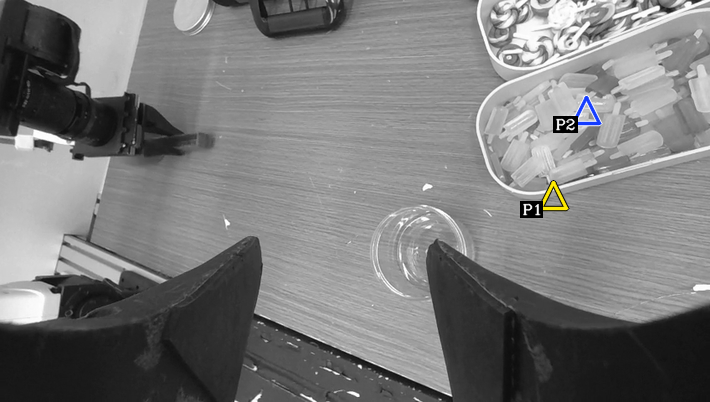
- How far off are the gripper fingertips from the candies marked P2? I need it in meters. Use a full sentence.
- The distance separating the candies marked P2 from the fingertips is 0.264 metres.
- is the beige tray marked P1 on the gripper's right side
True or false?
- true
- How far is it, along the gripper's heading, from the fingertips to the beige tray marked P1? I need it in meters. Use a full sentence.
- The forward distance from the fingertips along the gripper's pointing direction to the beige tray marked P1 is 0.121 metres.
